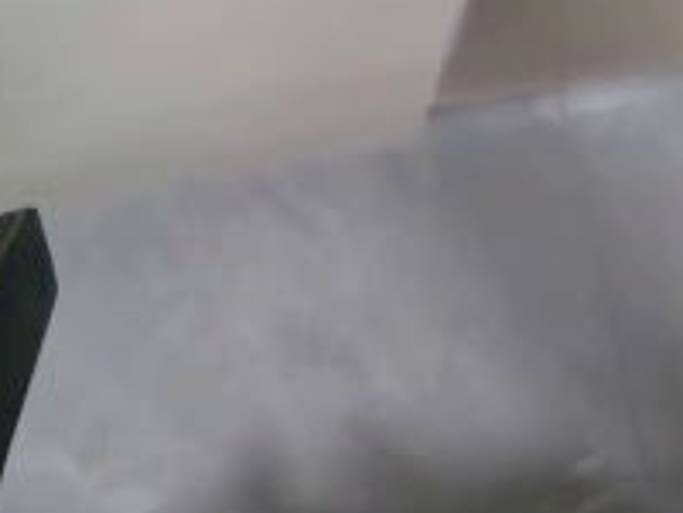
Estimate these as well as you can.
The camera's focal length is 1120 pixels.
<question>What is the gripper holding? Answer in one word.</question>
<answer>Nothing</answer>
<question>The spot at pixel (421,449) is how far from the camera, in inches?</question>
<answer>26.4 inches</answer>
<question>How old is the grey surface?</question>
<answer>The photo can't show how old it is.</answer>
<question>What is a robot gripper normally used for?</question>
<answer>Grasping and moving things</answer>
